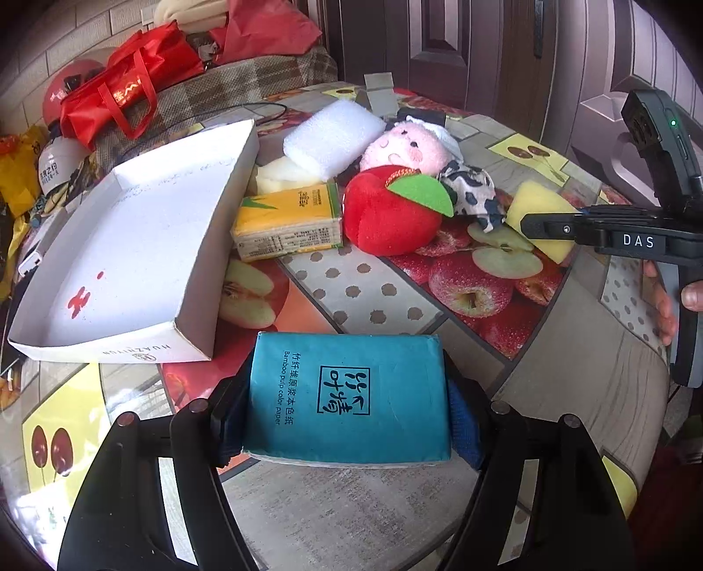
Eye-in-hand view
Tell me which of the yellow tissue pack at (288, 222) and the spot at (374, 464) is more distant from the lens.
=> My answer is the yellow tissue pack at (288, 222).
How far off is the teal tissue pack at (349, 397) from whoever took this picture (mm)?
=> I'd estimate 87 millimeters.
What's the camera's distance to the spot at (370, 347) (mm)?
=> I'd say 98 millimeters.
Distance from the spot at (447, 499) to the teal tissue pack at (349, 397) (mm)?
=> About 71 millimeters apart.
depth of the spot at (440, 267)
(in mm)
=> The spot at (440, 267) sits about 171 millimeters away.
